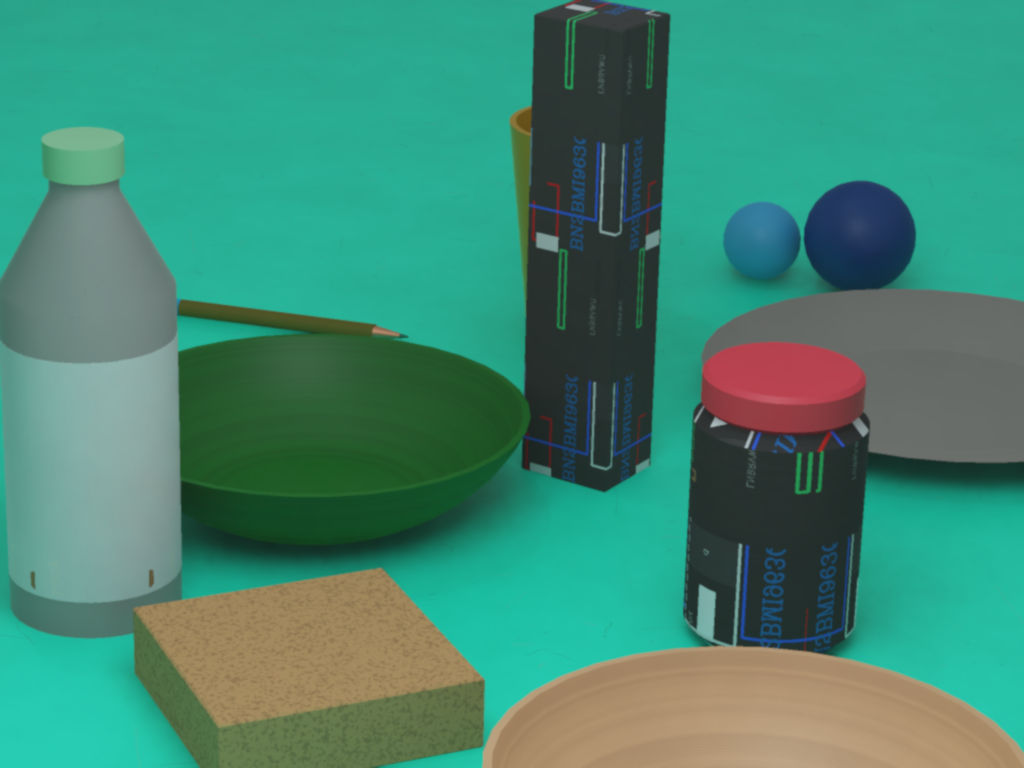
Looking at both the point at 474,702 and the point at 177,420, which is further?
the point at 177,420

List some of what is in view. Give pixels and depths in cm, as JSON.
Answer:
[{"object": "bowl", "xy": [337, 435], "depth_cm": 129.3}, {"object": "jar", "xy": [776, 498], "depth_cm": 108.7}]

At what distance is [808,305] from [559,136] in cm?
26.0

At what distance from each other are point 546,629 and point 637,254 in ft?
0.601

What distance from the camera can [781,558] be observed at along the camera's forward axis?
1.096 m

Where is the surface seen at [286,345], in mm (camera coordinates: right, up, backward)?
(-100, 17, -1308)

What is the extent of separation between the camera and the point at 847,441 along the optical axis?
1.089 m

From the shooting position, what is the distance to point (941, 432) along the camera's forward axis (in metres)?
1.325

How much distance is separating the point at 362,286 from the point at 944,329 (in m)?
0.293

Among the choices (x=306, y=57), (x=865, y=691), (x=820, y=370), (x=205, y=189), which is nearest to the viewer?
(x=865, y=691)

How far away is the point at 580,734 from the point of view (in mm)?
1002

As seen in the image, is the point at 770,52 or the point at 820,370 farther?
the point at 770,52

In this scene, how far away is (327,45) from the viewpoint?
193.3 centimetres

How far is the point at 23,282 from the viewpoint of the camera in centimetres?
108.3

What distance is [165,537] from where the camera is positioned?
1.126 m

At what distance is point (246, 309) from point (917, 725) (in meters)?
0.534

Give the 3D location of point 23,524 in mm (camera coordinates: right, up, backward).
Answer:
(-184, -53, -1115)

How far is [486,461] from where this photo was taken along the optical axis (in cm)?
118.3
